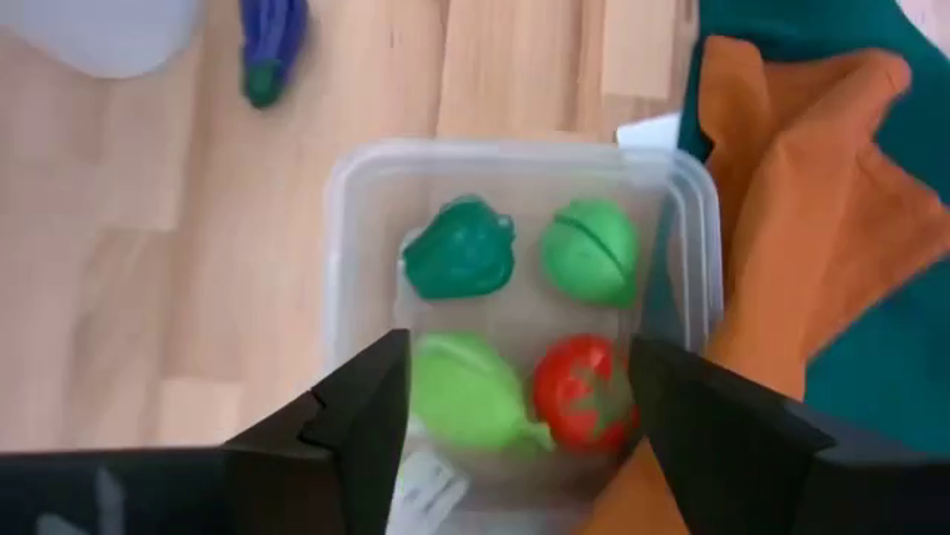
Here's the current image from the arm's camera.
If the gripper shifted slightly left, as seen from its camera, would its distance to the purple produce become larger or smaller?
smaller

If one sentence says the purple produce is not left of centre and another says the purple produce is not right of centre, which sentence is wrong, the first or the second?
the first

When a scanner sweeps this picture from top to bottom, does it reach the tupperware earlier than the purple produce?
no

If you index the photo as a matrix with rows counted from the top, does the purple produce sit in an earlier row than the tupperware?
yes

